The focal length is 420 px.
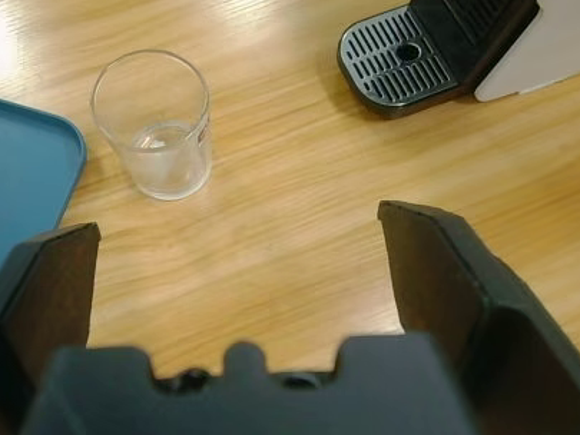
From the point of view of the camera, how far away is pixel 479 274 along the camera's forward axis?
8.7 centimetres

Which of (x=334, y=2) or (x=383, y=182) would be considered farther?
(x=334, y=2)

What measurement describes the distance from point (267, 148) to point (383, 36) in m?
0.128

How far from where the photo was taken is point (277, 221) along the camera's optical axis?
33.1 centimetres

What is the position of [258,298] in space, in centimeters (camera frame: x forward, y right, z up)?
(30.8, -2.3, -5.9)

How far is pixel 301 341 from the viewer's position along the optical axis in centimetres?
30.1

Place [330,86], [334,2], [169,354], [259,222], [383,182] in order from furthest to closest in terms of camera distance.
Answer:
[334,2], [330,86], [383,182], [259,222], [169,354]

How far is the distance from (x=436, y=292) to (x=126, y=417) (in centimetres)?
7.3

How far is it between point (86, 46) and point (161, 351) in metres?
0.269

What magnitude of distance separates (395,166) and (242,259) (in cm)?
14.5

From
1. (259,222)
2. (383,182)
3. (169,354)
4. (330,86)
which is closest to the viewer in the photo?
(169,354)

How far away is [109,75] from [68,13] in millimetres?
163

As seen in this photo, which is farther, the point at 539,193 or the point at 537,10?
the point at 539,193

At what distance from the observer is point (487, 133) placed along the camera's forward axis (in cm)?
37.9

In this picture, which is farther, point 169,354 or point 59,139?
point 59,139

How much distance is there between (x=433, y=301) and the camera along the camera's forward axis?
100 mm

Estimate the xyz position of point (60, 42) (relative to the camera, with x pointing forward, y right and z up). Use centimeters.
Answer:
(36.1, -19.9, 15.3)

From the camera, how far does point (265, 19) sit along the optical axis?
1.294 ft

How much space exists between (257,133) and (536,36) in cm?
19.8

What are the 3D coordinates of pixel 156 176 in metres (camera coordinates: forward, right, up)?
(0.286, -0.091, 0.028)

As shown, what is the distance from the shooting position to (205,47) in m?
0.377

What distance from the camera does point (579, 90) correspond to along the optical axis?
0.405m

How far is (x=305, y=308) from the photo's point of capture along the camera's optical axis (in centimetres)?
31.0
